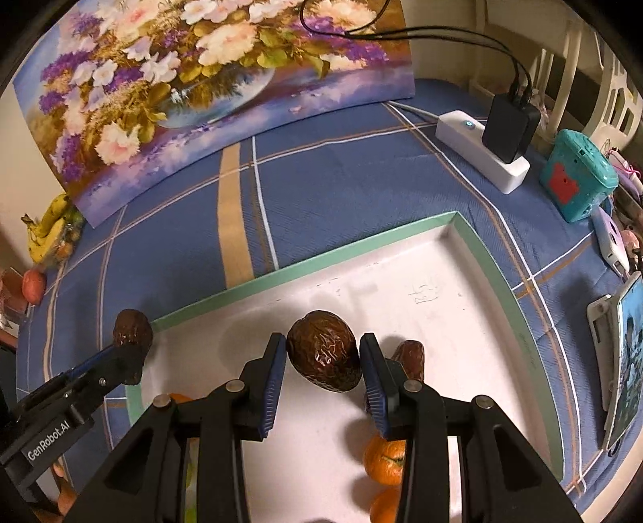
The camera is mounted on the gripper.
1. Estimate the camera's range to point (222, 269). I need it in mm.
That's 199 mm.
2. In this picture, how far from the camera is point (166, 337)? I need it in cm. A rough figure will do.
It's about 18 cm away.
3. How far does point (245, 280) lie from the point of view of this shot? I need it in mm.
I'd estimate 193 mm.
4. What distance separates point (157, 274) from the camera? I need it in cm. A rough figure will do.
It's roughly 21 cm from the lens.
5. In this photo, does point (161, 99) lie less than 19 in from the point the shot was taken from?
Yep
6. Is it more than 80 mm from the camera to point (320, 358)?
Yep
